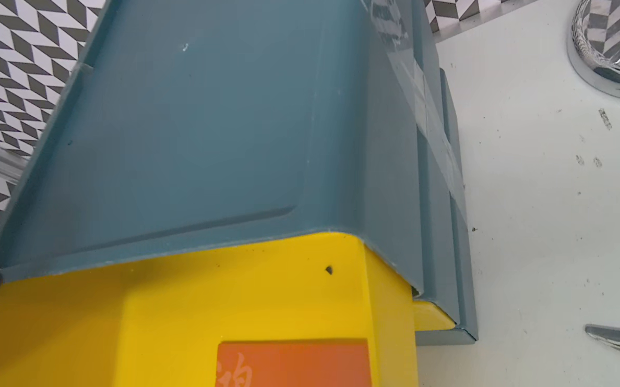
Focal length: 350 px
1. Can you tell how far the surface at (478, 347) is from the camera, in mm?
258 mm
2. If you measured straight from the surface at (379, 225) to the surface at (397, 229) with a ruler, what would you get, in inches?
0.5 in
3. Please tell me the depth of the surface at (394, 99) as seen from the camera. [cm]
13.6 cm
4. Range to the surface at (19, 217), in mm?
186 mm
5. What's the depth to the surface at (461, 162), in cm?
33.1 cm
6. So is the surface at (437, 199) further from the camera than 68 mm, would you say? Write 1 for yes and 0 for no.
1
